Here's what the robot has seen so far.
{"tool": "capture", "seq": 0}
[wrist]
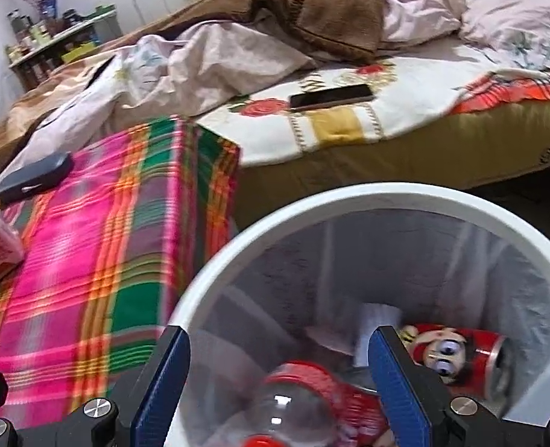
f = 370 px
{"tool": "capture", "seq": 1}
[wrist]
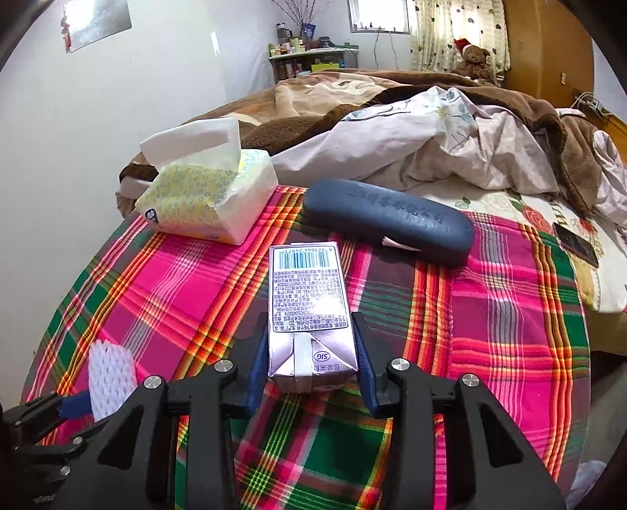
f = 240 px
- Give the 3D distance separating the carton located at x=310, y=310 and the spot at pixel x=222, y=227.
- 12.3 cm
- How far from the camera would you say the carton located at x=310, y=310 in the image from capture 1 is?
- 10.1 cm
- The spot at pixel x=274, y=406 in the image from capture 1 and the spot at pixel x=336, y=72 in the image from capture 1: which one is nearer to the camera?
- the spot at pixel x=274, y=406 in the image from capture 1
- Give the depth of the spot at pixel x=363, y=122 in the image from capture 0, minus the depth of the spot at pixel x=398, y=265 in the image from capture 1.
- 40.9 cm
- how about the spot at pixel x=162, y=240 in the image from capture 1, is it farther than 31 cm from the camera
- no
